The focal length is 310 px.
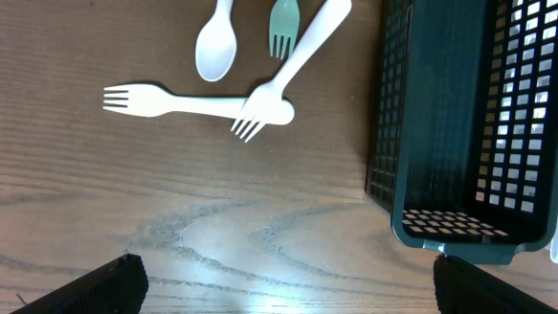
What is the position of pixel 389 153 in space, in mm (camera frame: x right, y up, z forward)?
(85, 3, 238)

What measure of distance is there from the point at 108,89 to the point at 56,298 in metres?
0.236

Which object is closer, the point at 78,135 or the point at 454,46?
the point at 78,135

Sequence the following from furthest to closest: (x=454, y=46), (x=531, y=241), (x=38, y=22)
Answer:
(x=454, y=46), (x=38, y=22), (x=531, y=241)

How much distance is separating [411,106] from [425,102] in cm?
9.9

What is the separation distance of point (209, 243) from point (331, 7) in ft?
0.778

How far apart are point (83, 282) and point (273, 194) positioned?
21.6 cm

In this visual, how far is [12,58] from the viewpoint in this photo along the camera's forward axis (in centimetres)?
25.4

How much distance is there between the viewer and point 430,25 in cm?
29.0

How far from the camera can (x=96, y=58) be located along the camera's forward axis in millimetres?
261

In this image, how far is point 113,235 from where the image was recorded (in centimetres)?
27.0

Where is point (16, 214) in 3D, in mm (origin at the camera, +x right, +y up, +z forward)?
(-218, -48, 260)

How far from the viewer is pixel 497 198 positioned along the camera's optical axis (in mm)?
264

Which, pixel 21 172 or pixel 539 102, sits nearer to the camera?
pixel 539 102

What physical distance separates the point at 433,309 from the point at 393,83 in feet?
0.767

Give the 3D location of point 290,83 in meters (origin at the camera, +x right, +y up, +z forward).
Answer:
(0.011, 0.066, 0.281)

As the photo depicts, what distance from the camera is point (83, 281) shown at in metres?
0.073

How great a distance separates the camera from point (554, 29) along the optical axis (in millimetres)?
228

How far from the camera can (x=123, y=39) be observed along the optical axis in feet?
0.861

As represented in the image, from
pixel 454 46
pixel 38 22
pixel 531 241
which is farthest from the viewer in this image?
pixel 454 46

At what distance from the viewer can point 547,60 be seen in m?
0.231

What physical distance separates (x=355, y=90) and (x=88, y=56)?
0.759 ft

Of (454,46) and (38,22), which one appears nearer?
(38,22)
